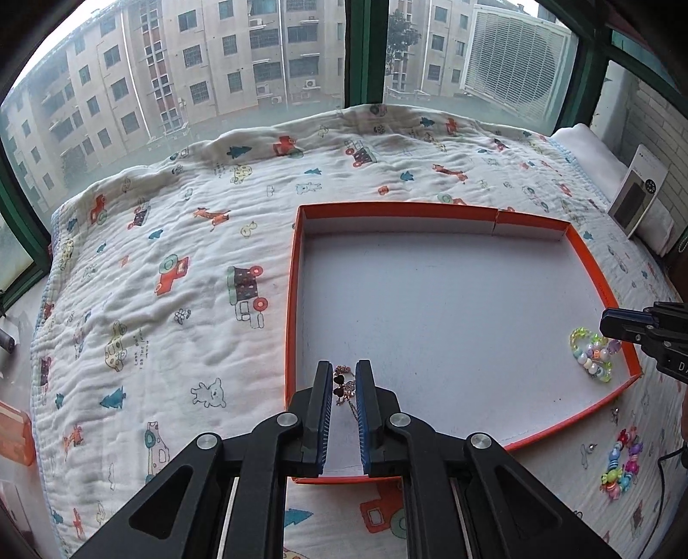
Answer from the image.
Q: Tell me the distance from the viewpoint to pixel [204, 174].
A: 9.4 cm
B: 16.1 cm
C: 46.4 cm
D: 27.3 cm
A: D: 27.3 cm
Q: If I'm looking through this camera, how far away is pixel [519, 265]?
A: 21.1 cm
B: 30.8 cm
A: A: 21.1 cm
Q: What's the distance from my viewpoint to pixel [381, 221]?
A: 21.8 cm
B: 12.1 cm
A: A: 21.8 cm
